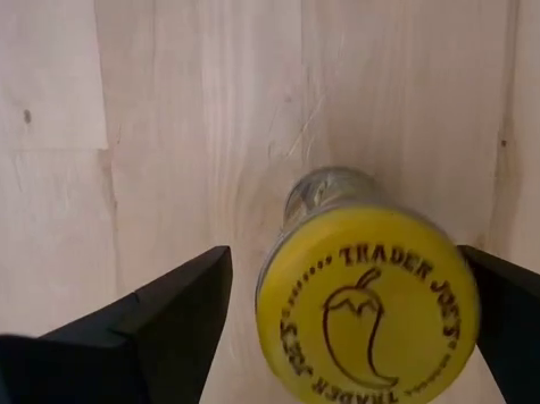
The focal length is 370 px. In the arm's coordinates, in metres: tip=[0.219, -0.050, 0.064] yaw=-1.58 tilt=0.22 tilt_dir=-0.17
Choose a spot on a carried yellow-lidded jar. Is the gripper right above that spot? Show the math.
Carried yellow-lidded jar: at (368, 300)
Spot straight below the gripper: (339, 267)
Offset right in the image ≈ 0.002 m
Offset up in the image ≈ 0.004 m
Image right, in the arm's axes = (cos(yaw), sin(yaw)) = (cos(-1.58), sin(-1.58)) = (-0.009, -1.000)
Image up, in the arm's axes = (-sin(yaw), cos(yaw)) = (1.000, -0.009)
Move = offset right * image right + offset up * image up = 0.002 * (-0.009, -1.000) + 0.004 * (1.000, -0.009) = (0.004, -0.002) m
Target = tip + move = (0.219, -0.050) + (0.004, -0.002) = (0.223, -0.052) m
Distance to move = sqrt(0.004^2 + (-0.002)^2) = 0.004 m
Lined up (within 0.02 m)? 0.004 < 0.02, so yes
